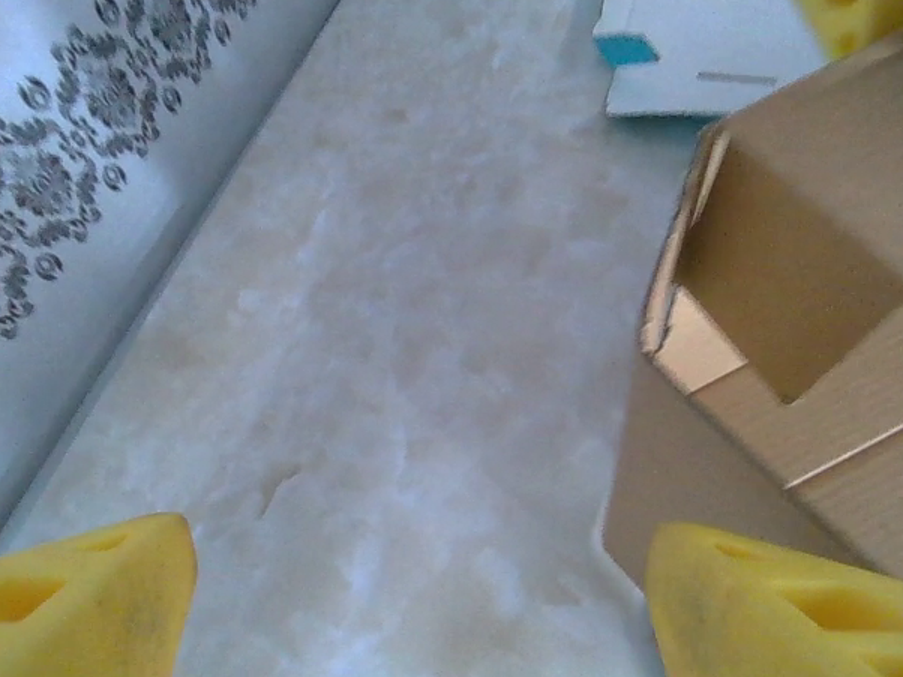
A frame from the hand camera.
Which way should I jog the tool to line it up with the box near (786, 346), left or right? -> right
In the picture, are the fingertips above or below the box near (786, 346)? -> below
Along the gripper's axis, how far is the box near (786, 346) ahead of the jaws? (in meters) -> 0.043 meters
